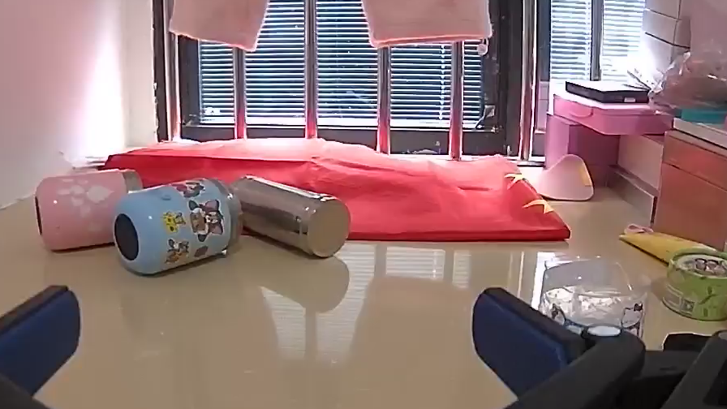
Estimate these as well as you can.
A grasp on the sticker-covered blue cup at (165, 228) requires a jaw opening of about 8 cm.
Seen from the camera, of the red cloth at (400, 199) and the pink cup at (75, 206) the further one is the red cloth.
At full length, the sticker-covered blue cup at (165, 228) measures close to 13 cm.
